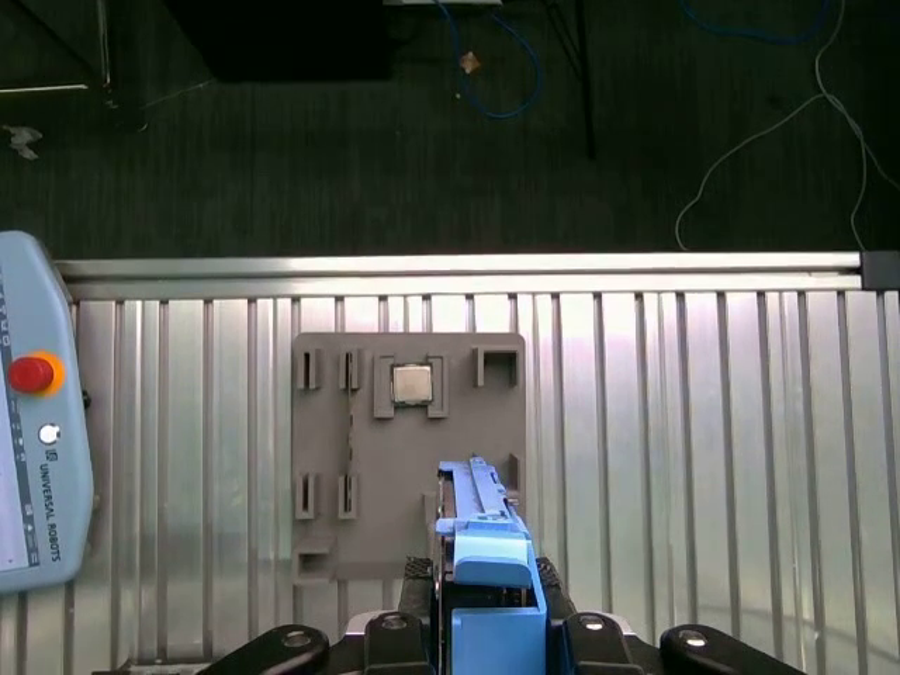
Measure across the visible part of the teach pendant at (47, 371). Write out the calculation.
True size ≈ 27.2 cm
Opposite edges: (47, 256), (47, 585)
Size in the image = 585 − 256 = 329 px
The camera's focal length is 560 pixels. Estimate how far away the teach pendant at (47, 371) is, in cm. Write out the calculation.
Depth = focal length × true size / size in the image = 560 × 27.2 / 329 = 46.3 cm
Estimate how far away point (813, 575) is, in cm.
51.5
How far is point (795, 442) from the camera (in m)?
0.522
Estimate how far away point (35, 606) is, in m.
0.478
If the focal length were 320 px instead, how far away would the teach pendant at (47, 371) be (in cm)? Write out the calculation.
Depth = focal length × true size / size in the image = 320 × 27.2 / 329 = 26.5 cm
